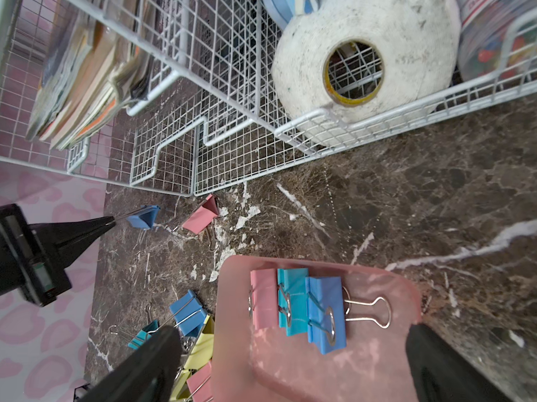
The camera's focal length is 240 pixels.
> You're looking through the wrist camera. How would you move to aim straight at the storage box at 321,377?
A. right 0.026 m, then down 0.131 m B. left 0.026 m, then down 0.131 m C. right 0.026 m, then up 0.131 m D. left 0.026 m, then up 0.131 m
A.
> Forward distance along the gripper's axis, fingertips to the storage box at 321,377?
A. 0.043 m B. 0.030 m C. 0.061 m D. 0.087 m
C.
